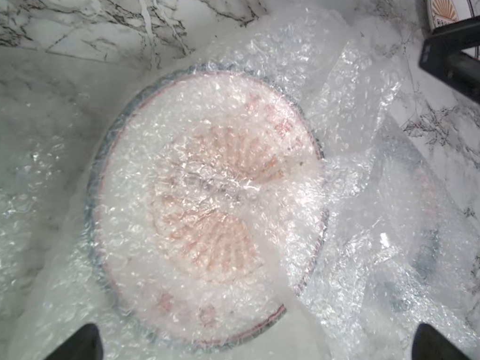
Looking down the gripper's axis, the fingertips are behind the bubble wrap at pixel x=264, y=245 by 12 cm.
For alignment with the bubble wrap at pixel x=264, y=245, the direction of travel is right.
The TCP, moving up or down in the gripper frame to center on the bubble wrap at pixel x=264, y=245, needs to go 7 cm down.
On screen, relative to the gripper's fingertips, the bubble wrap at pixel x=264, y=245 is higher.
